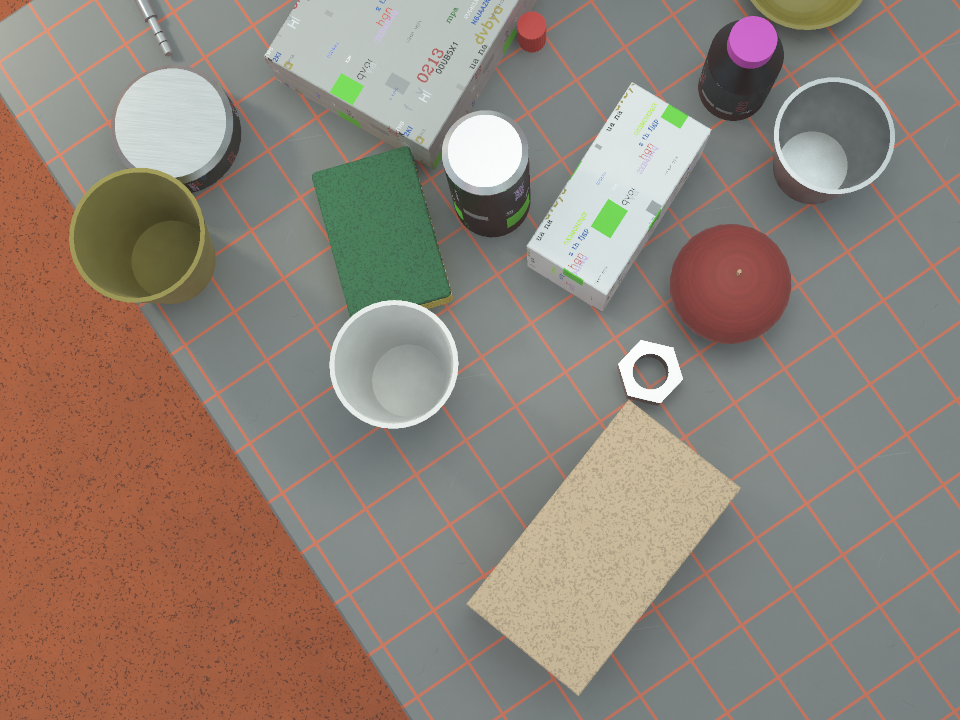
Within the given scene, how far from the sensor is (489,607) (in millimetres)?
888

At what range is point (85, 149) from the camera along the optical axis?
3.360ft

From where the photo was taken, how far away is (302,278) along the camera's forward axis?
3.301 ft

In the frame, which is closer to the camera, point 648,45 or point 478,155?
point 478,155

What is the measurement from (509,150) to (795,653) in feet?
1.264

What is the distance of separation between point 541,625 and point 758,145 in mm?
368

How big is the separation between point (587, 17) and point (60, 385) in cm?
86.6

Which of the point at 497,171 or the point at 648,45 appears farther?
the point at 648,45

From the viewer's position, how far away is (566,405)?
3.241 feet

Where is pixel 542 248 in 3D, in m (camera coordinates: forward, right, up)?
(0.928, 0.040, 0.072)

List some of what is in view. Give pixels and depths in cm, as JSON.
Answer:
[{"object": "can", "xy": [488, 172], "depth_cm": 87.2}, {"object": "bottle", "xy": [740, 68], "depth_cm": 92.4}]

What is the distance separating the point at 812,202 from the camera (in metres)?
0.983

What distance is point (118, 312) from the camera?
5.376 ft

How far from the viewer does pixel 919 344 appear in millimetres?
982

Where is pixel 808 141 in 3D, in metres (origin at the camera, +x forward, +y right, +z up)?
(0.998, 0.227, 0.151)

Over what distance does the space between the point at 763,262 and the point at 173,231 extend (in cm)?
40.6

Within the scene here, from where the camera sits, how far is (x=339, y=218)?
979 mm

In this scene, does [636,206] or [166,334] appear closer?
[636,206]
